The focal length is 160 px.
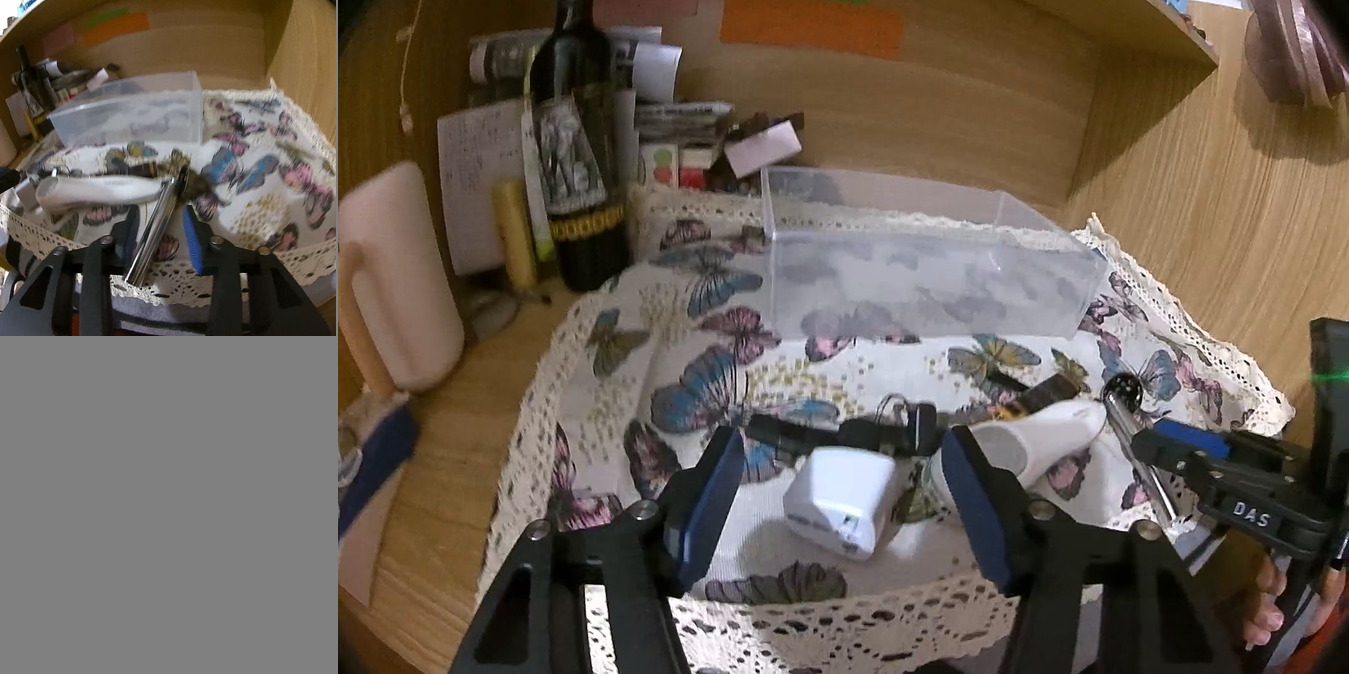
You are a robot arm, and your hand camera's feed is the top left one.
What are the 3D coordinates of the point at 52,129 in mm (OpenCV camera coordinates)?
(-313, -109, 342)

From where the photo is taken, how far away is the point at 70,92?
34.1cm

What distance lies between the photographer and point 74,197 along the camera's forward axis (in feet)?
0.455

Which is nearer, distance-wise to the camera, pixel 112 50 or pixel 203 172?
pixel 203 172

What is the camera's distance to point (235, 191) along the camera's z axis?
0.492 ft

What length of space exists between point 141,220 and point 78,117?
0.184 m

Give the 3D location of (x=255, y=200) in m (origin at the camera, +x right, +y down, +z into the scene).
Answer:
(0.074, 0.027, 0.118)

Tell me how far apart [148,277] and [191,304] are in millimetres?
38

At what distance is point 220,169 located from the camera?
7.01 inches

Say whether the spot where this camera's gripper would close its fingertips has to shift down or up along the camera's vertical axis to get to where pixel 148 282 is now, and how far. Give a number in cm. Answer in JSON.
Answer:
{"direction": "down", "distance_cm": 4.3}

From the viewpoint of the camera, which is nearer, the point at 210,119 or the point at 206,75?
the point at 210,119

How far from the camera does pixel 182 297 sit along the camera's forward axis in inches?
3.18

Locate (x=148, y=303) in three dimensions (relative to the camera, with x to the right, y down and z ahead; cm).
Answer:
(-1.2, 9.5, 8.1)

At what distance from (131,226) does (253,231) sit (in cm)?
9.0

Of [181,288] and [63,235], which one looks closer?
[181,288]

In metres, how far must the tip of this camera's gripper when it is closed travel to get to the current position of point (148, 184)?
0.037

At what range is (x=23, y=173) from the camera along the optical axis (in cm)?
21.2

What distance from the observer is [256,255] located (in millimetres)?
65

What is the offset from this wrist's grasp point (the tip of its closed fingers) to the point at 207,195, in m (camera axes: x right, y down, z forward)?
(0.045, -0.012, 0.025)

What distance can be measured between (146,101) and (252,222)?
0.175 m

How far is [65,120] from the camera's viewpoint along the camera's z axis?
8.48 inches

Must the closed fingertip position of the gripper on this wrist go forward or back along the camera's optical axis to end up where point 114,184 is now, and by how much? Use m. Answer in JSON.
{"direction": "forward", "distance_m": 0.021}

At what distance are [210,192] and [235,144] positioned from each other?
9.4 centimetres

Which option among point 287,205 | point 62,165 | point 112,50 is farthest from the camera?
point 112,50

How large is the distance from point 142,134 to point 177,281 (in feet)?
0.623

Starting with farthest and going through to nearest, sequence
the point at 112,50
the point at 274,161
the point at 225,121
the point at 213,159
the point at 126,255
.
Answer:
the point at 112,50 → the point at 225,121 → the point at 213,159 → the point at 274,161 → the point at 126,255

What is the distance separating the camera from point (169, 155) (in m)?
0.206
